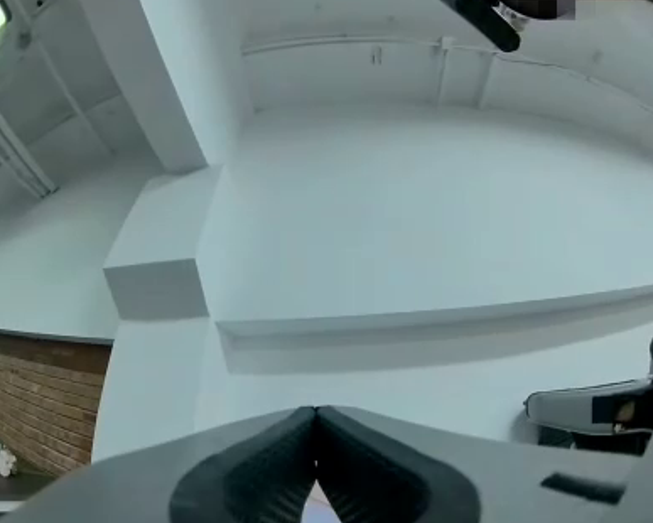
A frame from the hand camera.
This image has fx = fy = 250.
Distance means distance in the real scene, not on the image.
A straight line from point (253, 280) to point (107, 442) would be 765 mm long.
A straight line from point (464, 198) to point (495, 117) would be 1128 mm long.
A straight line from point (461, 159) to point (81, 277) would be 2128 mm long.
The camera's distance to point (253, 280) comes out to 890 mm.
The depth of point (461, 159) is 1265 mm.
Comparing point (338, 132) and point (107, 442), the smaller distance from the camera belongs to point (107, 442).
Relative to the camera, point (81, 277) sits at a depth of 1016 mm.
